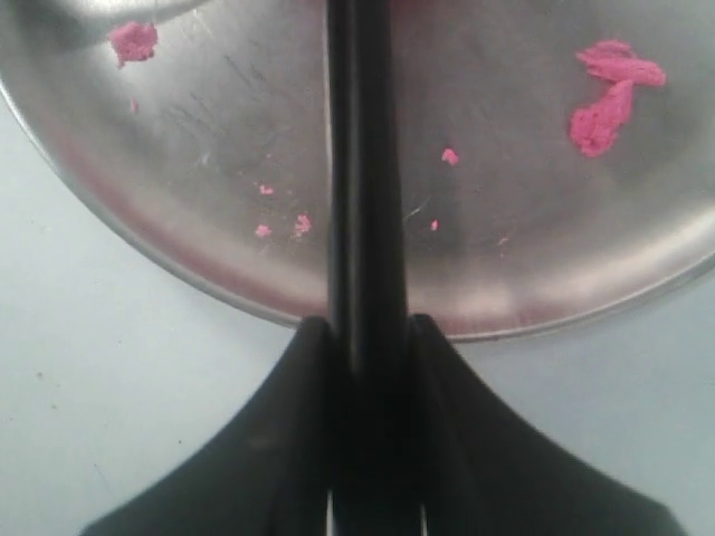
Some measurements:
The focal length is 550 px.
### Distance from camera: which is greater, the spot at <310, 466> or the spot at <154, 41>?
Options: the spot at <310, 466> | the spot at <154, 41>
the spot at <154, 41>

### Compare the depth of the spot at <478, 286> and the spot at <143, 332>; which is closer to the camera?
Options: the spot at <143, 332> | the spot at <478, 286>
the spot at <478, 286>

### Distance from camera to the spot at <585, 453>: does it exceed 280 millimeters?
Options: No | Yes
No

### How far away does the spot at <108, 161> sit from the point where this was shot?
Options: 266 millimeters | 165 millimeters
165 millimeters

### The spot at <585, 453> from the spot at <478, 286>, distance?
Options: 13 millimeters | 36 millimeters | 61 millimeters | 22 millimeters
61 millimeters

